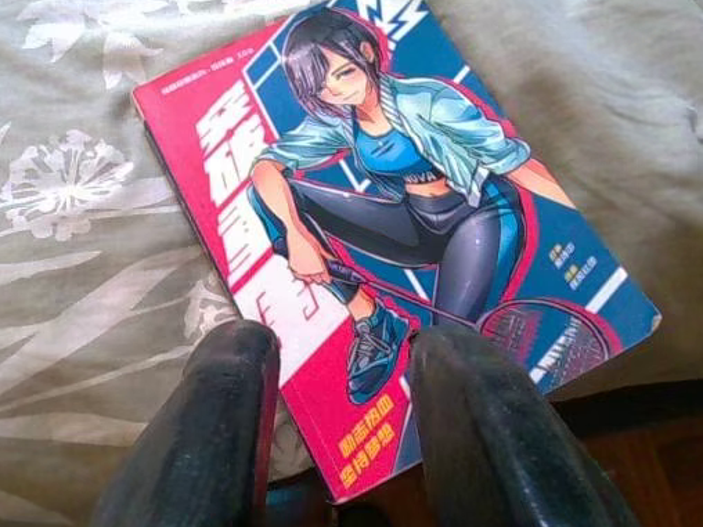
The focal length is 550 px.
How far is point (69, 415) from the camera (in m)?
0.24
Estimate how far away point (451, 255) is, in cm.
23.0
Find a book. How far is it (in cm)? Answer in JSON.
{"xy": [366, 195], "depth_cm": 23.8}
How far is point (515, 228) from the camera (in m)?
0.23
